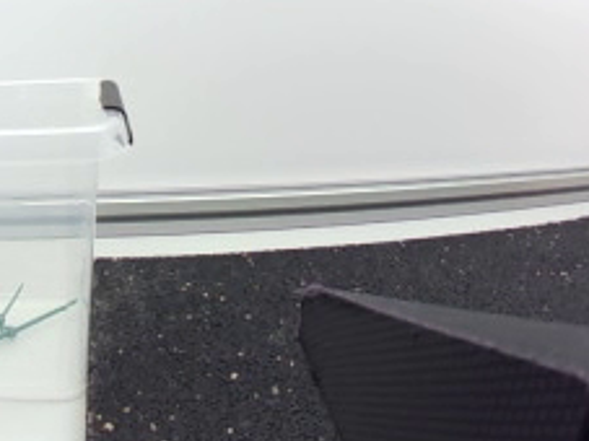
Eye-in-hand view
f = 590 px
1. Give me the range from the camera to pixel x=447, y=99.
Pixel x=447, y=99 sits about 701 mm away.
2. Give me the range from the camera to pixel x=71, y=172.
Pixel x=71, y=172 sits about 273 mm away.
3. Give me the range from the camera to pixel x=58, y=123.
Pixel x=58, y=123 sits about 395 mm away.
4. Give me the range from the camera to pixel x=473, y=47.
Pixel x=473, y=47 sits about 689 mm away.
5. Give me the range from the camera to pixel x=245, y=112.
Pixel x=245, y=112 sits about 624 mm away.
